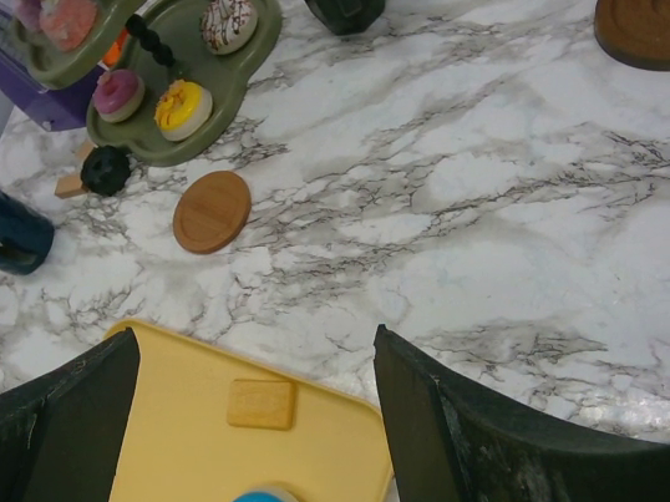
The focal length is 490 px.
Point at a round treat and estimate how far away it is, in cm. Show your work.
Position in the image: (228, 21)
Opposite edges: (202, 36), (255, 10)
Size in pixels = √((255 − 202)² + (36 − 10)²) = 59 px
Real size ≈ 6.7 cm
Depth = focal length × real size ÷ size in pixels = 490 × 6.7 ÷ 59 = 55.6 cm
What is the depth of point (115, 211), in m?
0.57
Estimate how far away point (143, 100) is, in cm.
61.2
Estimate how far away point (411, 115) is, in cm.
42.2
